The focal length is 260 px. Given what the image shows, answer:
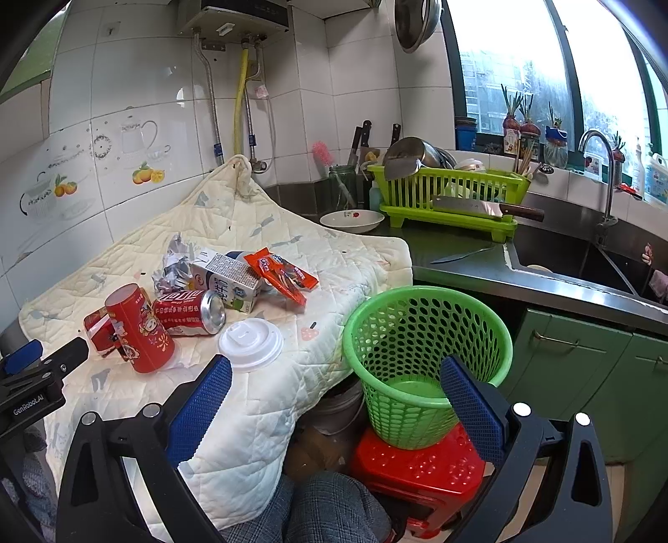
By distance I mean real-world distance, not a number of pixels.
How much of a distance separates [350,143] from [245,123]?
0.433 metres

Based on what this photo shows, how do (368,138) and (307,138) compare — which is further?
(368,138)

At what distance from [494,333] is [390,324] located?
0.207m

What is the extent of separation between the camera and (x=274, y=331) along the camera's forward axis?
0.325 meters

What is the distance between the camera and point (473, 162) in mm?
625

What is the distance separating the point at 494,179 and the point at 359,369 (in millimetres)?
536

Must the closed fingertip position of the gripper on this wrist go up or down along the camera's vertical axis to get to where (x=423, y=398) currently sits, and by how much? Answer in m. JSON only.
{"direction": "down", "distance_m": 0.101}

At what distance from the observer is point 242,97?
605mm

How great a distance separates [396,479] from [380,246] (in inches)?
18.96

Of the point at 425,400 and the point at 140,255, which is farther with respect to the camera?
the point at 140,255

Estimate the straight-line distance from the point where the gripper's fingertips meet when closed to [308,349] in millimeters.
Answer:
204

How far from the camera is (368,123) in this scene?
0.847 meters

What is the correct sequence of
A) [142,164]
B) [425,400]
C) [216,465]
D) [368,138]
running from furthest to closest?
1. [368,138]
2. [142,164]
3. [425,400]
4. [216,465]

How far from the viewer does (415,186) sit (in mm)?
612

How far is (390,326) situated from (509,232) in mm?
425

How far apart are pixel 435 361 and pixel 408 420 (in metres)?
0.231

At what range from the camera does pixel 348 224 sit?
0.740m

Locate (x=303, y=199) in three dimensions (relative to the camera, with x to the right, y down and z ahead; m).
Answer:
(-0.106, -0.308, 0.889)

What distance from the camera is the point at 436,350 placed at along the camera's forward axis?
0.510 m

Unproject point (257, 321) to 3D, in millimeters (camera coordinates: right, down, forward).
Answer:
(-102, 51, 337)

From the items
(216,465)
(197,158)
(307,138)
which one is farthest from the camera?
(307,138)

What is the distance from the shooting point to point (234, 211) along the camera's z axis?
65.1 centimetres

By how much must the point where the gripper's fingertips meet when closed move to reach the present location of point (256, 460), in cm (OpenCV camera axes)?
(-8.8, 16.2, 10.2)

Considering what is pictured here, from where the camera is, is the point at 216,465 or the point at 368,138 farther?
the point at 368,138

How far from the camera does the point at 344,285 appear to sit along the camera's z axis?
43.6 cm

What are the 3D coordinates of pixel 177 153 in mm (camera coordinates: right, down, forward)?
(-438, -368, 554)

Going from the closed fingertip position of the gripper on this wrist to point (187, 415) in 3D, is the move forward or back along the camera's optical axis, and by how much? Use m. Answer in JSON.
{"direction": "back", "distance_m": 0.061}
